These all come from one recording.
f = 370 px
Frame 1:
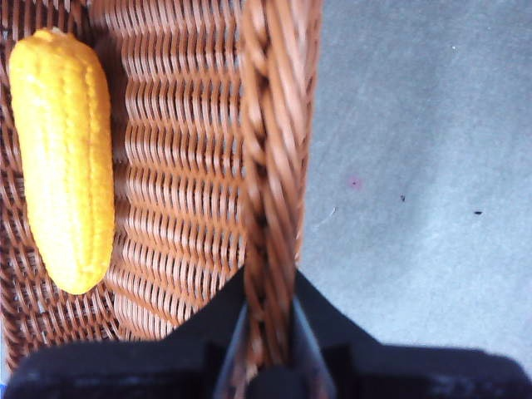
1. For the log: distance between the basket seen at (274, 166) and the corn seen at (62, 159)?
approximately 13.9 centimetres
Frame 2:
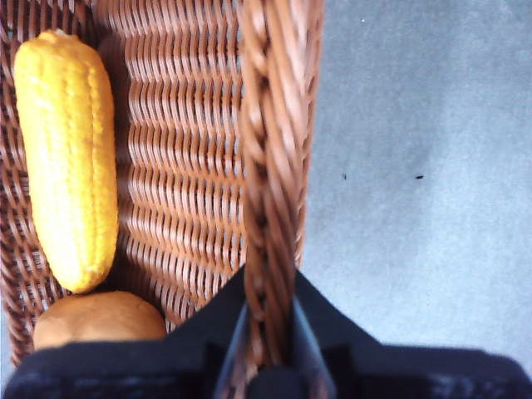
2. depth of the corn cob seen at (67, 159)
approximately 18.5 centimetres
